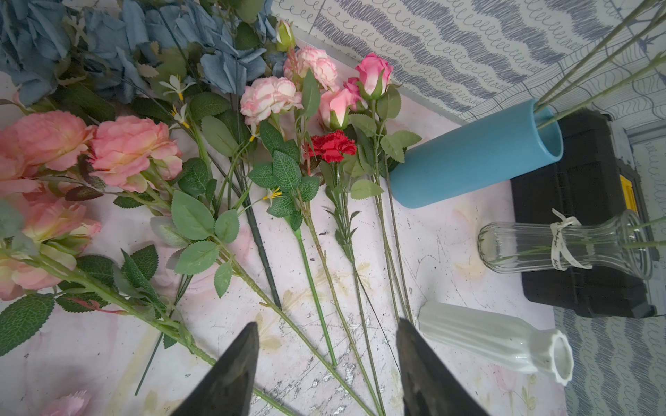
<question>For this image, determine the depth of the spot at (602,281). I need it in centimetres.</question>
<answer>around 45.1 centimetres</answer>
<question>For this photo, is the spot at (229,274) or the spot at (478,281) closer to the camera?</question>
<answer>the spot at (229,274)</answer>
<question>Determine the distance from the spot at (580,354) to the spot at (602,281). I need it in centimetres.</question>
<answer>around 30.7 centimetres</answer>
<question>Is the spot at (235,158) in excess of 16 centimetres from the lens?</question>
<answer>yes</answer>
